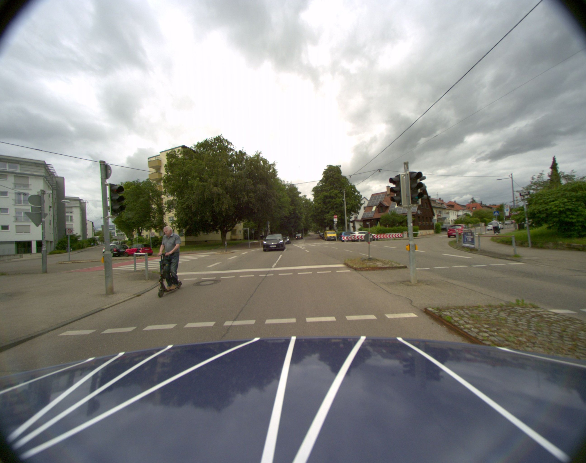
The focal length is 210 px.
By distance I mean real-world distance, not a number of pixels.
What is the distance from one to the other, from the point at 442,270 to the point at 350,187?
4559cm

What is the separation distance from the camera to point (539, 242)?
10.4 meters

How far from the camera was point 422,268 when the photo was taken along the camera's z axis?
855cm

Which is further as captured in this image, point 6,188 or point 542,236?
point 6,188

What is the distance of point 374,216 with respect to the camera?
131ft

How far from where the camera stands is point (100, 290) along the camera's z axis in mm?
6632

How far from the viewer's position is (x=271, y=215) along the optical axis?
43787 mm

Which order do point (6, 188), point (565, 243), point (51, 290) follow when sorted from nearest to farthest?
point (51, 290) → point (565, 243) → point (6, 188)

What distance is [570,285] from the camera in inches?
218

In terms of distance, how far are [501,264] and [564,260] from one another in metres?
2.03

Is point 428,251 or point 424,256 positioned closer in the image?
point 424,256

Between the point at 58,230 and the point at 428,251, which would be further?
the point at 58,230

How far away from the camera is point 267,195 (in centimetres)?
3415

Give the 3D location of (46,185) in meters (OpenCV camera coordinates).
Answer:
(-46.21, -8.94, 38.38)

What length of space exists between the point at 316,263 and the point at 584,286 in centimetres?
837

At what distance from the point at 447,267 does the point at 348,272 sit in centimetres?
433

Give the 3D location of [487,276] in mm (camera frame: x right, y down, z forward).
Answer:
(6410, 1420, 6817)

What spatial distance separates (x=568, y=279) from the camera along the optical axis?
20.1 feet

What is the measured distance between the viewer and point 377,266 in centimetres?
873

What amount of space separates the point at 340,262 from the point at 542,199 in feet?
34.0

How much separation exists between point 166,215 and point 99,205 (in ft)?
115

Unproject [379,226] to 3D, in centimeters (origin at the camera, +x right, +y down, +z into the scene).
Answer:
(1532, -134, 3676)

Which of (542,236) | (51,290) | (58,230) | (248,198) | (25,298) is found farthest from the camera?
(58,230)
